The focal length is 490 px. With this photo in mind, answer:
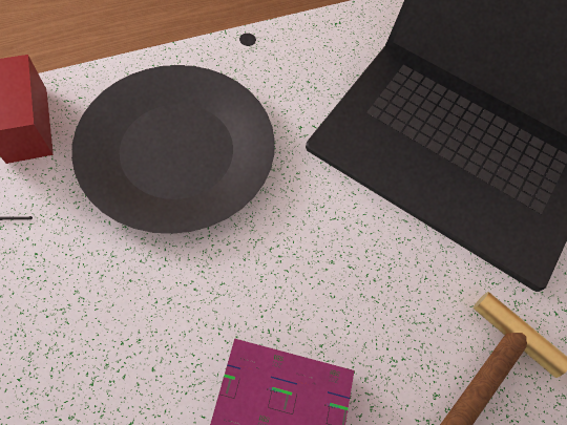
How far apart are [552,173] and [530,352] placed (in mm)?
252

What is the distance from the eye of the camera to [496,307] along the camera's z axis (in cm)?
56.1

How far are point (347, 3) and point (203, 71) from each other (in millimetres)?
281

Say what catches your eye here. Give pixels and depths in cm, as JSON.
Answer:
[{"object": "block", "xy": [15, 109], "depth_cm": 57.4}, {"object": "plate", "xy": [172, 149], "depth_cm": 64.2}, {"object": "hammer", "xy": [494, 374], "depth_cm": 53.0}]

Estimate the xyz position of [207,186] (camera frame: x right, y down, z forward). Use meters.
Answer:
(-0.097, -0.034, 0.623)

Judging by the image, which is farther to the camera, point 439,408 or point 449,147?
point 449,147

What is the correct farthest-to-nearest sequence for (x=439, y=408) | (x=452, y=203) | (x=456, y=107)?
(x=456, y=107), (x=452, y=203), (x=439, y=408)

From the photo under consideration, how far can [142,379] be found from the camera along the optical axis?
20.52 inches

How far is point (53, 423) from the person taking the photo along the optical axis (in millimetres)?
496

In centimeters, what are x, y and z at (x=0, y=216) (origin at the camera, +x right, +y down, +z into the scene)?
(-34.2, 0.5, 58.6)

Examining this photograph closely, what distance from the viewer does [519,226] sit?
62.6cm

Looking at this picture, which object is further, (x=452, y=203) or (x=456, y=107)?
(x=456, y=107)

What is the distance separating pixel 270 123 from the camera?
0.65 meters

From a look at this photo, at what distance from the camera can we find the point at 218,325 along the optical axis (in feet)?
1.81

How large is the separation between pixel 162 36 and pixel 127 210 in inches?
43.35

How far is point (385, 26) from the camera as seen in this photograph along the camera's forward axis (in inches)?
30.55

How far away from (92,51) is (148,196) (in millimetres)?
1065

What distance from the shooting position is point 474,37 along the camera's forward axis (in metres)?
0.67
